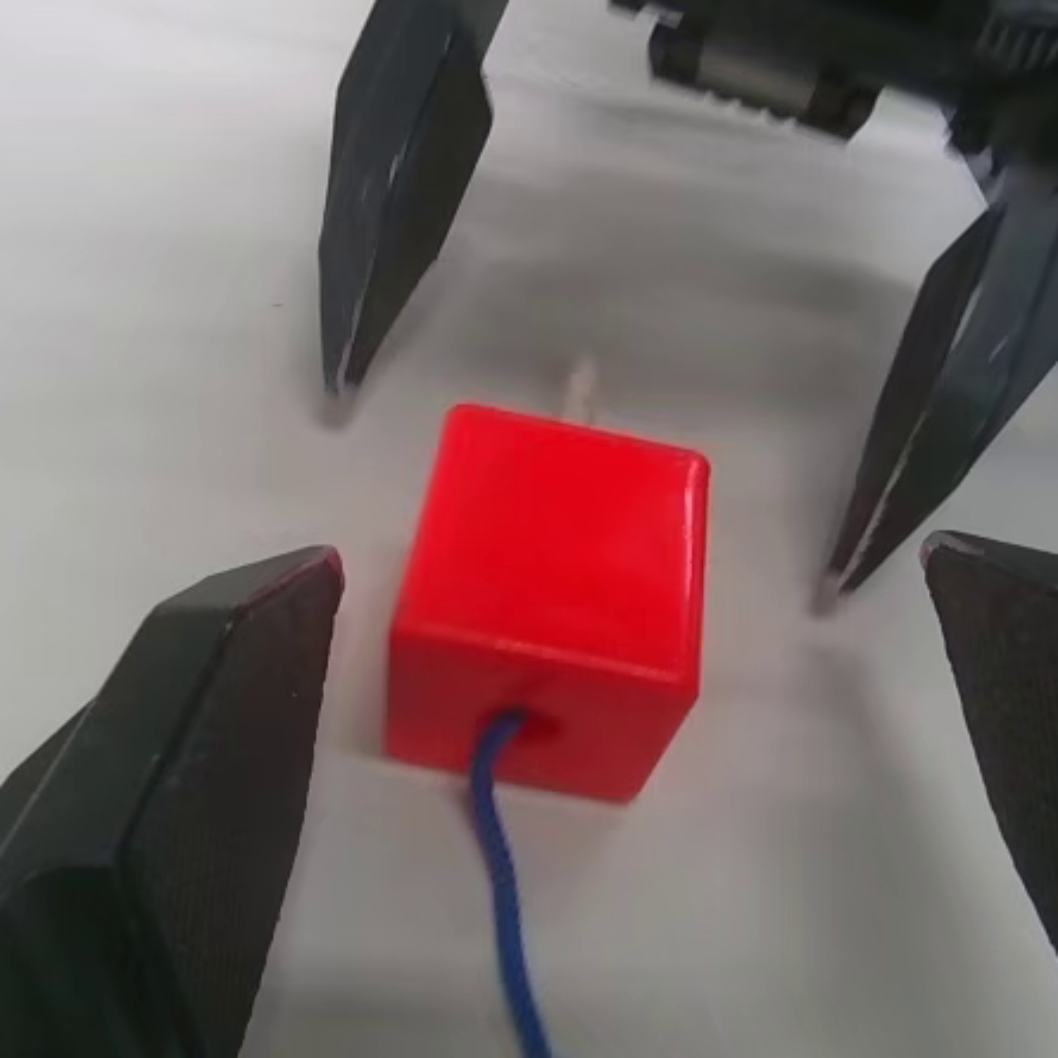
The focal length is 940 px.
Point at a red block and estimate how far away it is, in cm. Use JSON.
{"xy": [555, 583], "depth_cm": 9.1}
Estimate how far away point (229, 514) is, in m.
0.12
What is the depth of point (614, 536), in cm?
9.6
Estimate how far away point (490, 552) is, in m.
0.09
